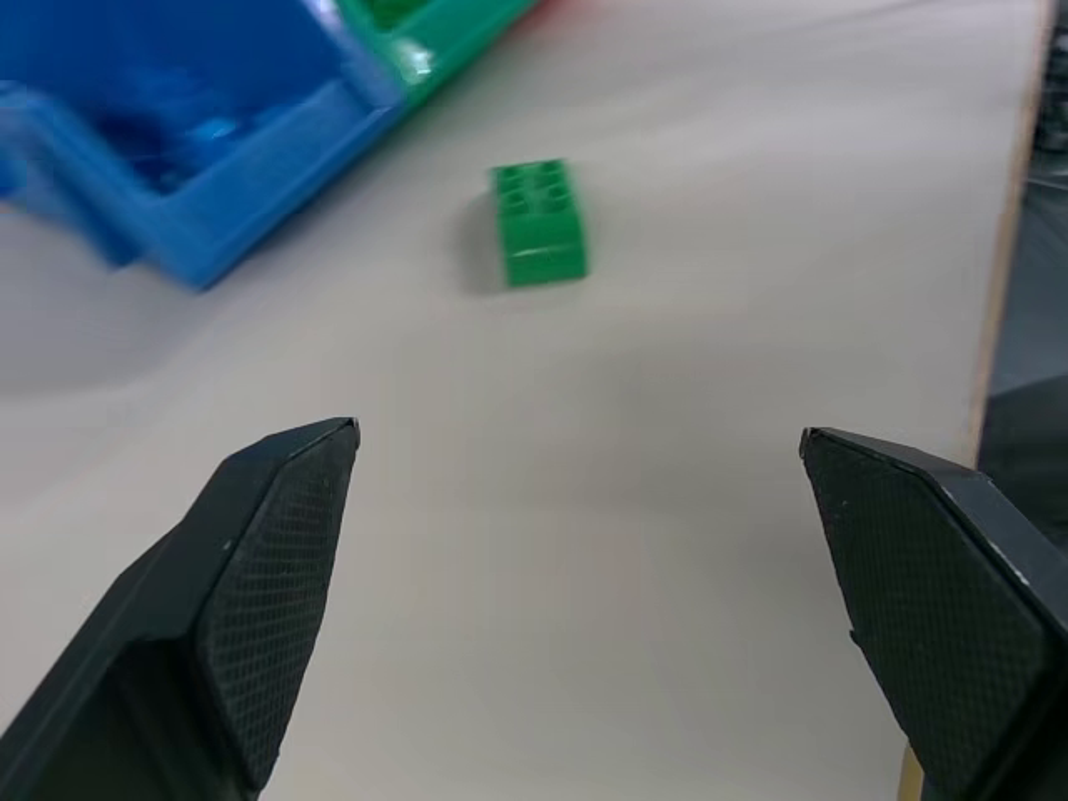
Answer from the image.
The green block at pixel (x=539, y=224) width? Reply in plain English. The span of the green block at pixel (x=539, y=224) from edge to edge is 1.1 in.
